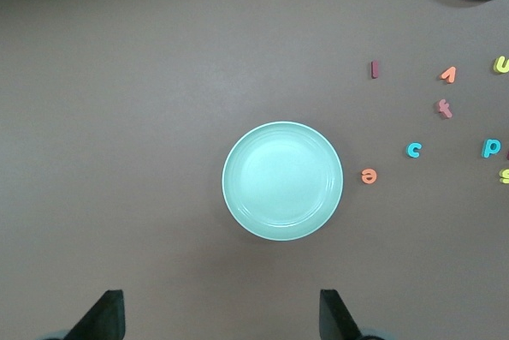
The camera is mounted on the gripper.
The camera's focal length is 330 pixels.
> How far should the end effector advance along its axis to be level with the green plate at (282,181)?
401 mm
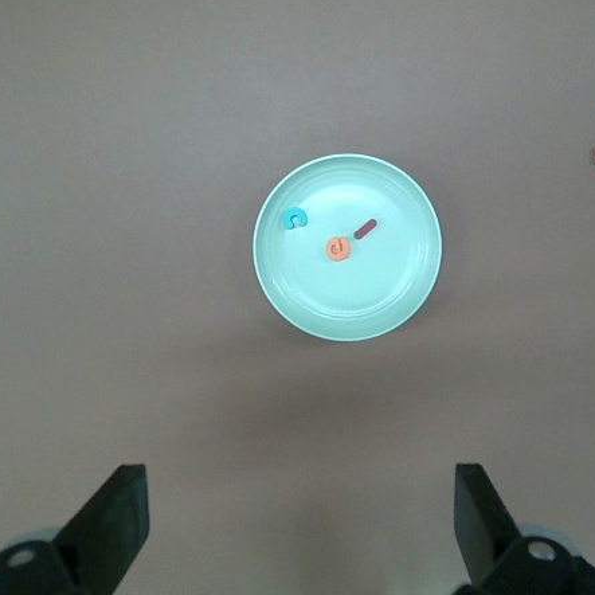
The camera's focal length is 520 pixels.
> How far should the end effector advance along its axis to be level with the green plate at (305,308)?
405 mm
